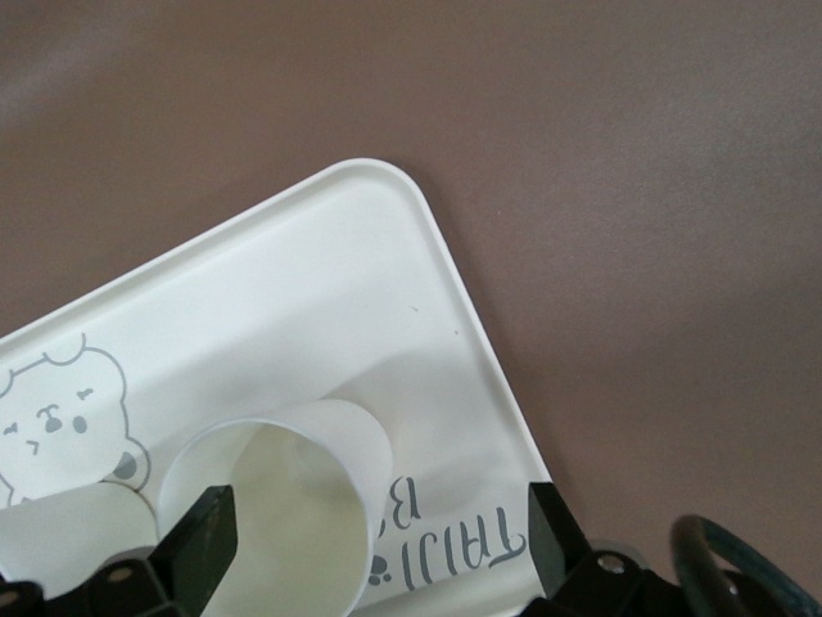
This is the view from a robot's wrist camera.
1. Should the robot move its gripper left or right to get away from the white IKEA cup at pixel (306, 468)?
Right.
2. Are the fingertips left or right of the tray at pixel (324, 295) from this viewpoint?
Right.
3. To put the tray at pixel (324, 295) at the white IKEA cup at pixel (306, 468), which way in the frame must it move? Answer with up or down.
Down.
